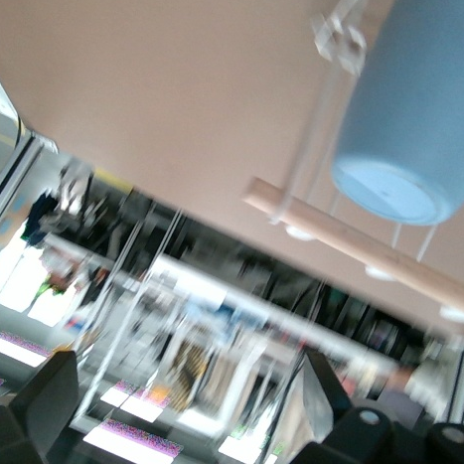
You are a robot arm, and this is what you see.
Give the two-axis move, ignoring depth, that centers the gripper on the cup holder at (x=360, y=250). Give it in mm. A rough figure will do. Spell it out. right: eighty-four millimetres / up: forty-nine millimetres
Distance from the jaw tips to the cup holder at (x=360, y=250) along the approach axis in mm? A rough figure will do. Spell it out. thirty-five millimetres
